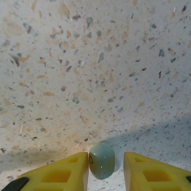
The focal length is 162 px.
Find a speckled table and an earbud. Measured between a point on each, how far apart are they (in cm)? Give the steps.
Speckled table: at (95, 62), depth ≈ 6.9 cm
Earbud: at (102, 165), depth ≈ 9.0 cm
Offset across the image ≈ 5.3 cm
Depth offset = 9.0 - 6.9 = 2.1 cm
Straight-line distance = √(offset across the image² + depth offset²) = √(5.3² + 2.1²) = 5.7 cm
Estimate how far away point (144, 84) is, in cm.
8.7
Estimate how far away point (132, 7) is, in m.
0.064
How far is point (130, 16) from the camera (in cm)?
6.5
